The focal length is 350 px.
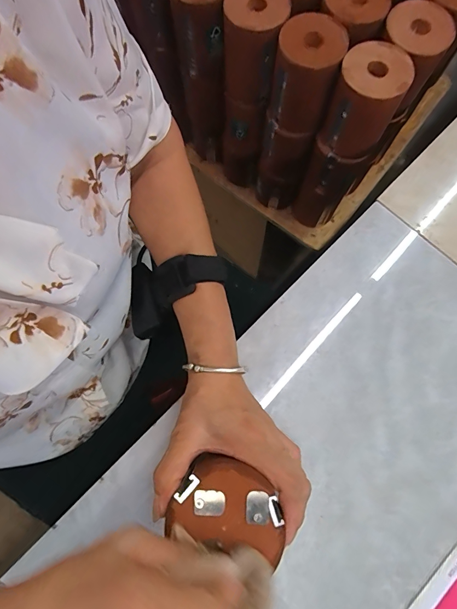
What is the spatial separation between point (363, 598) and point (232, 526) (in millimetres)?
174

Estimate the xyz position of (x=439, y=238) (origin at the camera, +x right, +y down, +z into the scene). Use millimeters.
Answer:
(229, -72, 377)

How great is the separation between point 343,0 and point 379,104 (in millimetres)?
140

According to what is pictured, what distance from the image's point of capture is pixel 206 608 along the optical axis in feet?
0.545

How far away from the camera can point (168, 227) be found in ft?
0.973

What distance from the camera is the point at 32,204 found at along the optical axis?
18.0 cm

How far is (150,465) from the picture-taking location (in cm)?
32.8

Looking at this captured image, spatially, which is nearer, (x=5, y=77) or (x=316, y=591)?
(x=5, y=77)

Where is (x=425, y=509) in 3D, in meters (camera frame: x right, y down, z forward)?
(0.178, 0.185, 0.313)

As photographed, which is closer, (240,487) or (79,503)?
(240,487)

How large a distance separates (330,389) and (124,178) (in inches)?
10.35

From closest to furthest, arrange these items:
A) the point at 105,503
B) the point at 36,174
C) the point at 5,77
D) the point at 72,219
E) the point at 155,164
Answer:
the point at 5,77 → the point at 36,174 → the point at 72,219 → the point at 155,164 → the point at 105,503

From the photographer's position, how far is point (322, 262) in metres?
0.373

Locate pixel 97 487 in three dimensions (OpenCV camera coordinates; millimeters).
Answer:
(-122, 170, 321)

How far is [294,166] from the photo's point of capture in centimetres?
54.7

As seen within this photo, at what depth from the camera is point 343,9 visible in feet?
1.327

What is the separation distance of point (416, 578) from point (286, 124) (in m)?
0.529

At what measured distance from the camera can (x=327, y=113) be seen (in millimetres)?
440

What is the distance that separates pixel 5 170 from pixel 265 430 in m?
0.229

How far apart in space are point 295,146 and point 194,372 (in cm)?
38.6

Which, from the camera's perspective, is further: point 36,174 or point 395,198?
point 395,198

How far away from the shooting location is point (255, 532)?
0.224m

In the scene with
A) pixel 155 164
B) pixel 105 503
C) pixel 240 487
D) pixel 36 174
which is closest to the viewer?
pixel 36 174
